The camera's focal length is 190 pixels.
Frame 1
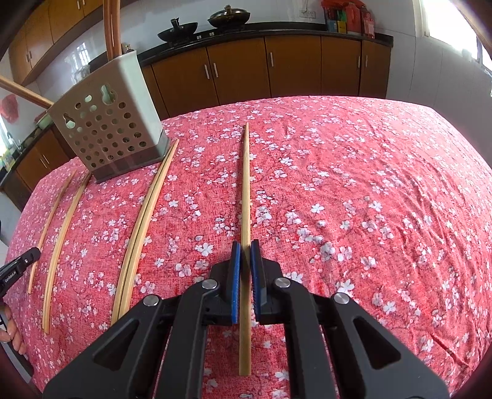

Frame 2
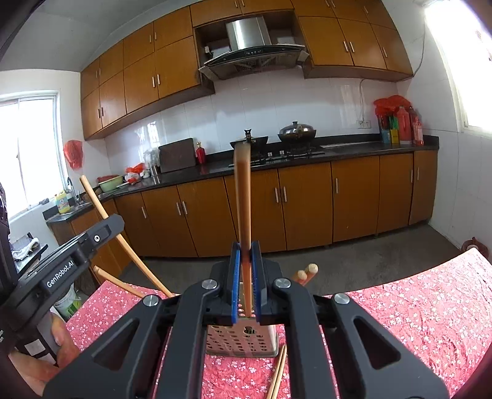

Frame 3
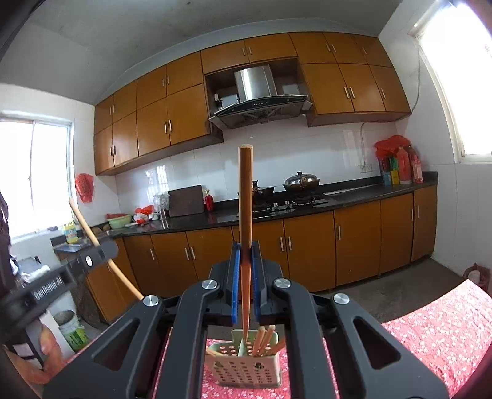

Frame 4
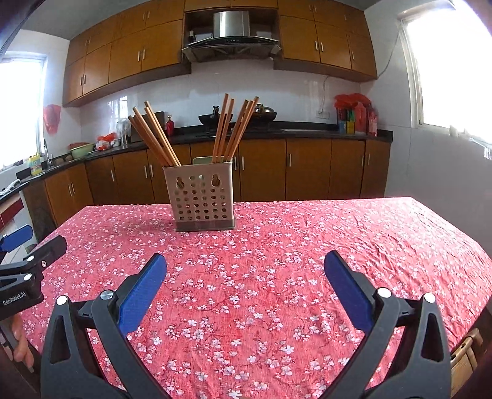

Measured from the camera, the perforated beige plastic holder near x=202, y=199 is 36.8 cm away.
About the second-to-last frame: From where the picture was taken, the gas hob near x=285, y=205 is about 148.6 cm away.
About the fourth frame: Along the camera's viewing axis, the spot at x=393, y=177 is 152.2 cm out.
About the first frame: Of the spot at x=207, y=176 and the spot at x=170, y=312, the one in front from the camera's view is the spot at x=170, y=312.
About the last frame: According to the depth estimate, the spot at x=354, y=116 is 163.7 cm from the camera.
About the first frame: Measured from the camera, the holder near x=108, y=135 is 17.8 cm away.
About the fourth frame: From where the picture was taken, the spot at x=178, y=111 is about 179.8 cm away.
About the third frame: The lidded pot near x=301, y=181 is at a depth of 147.3 cm.
